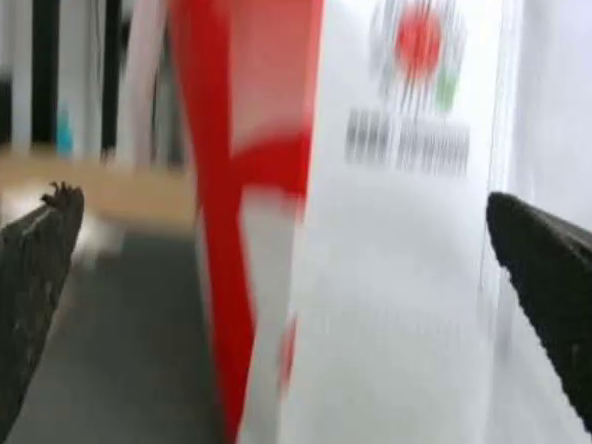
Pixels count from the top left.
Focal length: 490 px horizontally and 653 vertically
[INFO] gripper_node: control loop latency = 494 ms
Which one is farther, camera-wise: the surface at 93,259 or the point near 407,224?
The surface at 93,259 is more distant.
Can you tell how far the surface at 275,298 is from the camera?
I'd say 25.7 cm.
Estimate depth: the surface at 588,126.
The depth is 25.5 cm.
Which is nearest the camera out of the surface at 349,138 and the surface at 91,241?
The surface at 349,138.
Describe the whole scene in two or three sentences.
A blurry close-up shows a tall white package with printed markings, standing between two dark gripper fingers at the left and right edges. Next to it is a red and white surface, and a grey area lies to the lower left. The background is out of focus, with a tan strip and some dark vertical bars.
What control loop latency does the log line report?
494 ms
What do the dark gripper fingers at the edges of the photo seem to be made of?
Dark foam or rubber
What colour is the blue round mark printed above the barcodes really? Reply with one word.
Red
